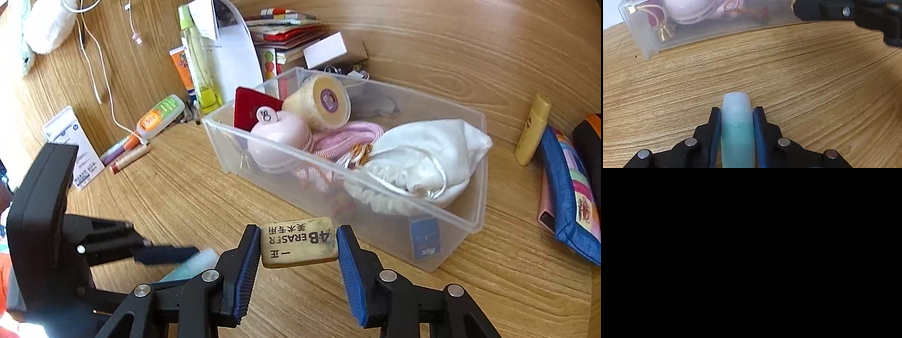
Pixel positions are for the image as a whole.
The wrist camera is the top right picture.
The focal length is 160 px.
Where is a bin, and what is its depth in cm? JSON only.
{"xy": [639, 29], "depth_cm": 13.4}
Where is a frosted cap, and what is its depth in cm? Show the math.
Location: (737, 107)
Edge pixels: (721, 107), (750, 107)
Apparent span = 750 - 721 = 29 px
Real span ≈ 2.1 cm
Distance from the camera = focal length * real span / apparent span = 160 * 2.1 / 29 = 11.6 cm
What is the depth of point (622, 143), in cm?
10.6
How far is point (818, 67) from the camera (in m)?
0.16
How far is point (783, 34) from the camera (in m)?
0.19
